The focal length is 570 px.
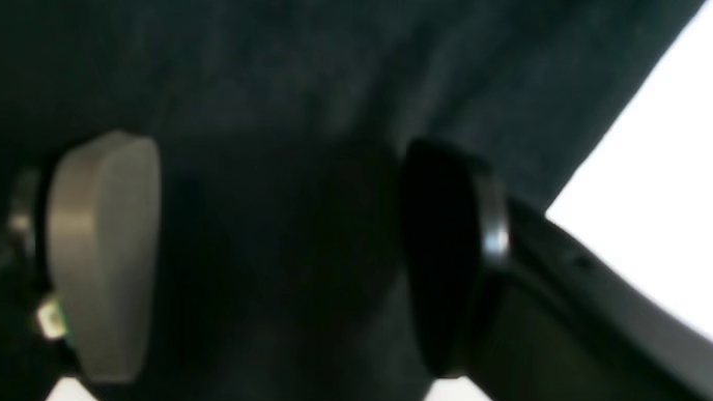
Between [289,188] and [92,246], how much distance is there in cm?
5.3

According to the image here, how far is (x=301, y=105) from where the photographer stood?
0.119 meters

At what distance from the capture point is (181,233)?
13.6 cm

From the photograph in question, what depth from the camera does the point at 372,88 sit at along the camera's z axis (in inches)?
4.64

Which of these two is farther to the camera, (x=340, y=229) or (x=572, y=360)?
(x=340, y=229)

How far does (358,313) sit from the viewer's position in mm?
134

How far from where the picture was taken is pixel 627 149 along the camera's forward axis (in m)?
0.125

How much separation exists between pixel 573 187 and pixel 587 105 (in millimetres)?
16

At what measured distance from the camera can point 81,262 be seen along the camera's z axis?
0.251 ft

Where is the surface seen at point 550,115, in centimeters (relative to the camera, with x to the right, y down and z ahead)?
(3.6, -1.6, 11.6)

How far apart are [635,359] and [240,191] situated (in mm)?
86

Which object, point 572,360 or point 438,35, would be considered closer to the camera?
point 572,360

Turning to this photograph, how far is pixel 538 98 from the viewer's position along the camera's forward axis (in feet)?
0.379

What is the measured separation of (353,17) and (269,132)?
1.15 inches

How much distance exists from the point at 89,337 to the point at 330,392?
0.221ft

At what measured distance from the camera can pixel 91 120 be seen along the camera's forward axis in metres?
0.127

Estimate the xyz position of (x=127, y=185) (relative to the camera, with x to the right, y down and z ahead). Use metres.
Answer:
(-0.038, -0.002, 0.090)

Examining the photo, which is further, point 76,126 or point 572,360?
point 76,126

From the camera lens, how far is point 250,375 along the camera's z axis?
137mm

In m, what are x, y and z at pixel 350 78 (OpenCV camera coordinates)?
(-0.002, -0.025, 0.118)
